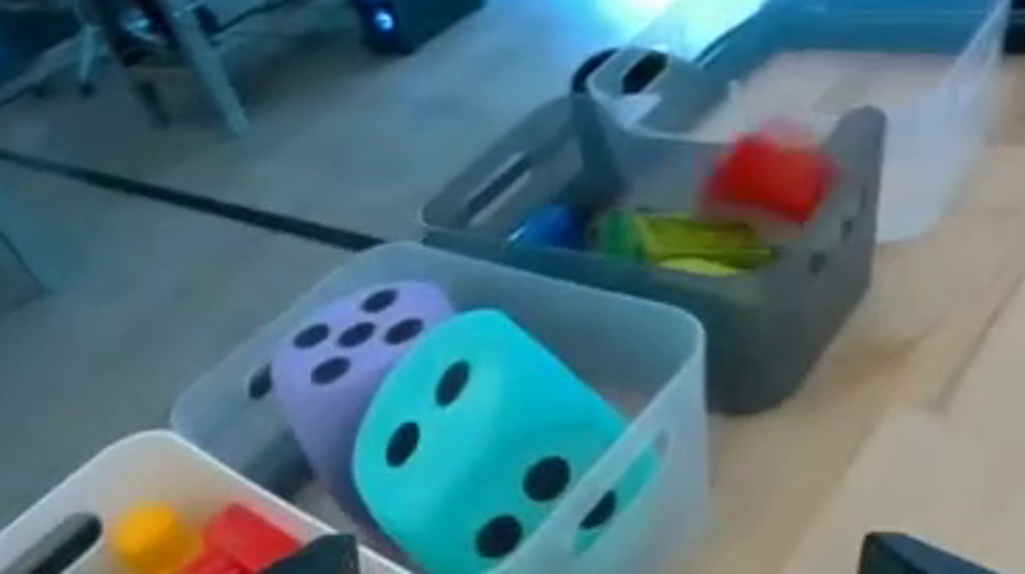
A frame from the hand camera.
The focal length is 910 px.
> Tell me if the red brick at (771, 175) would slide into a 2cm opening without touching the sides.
No.
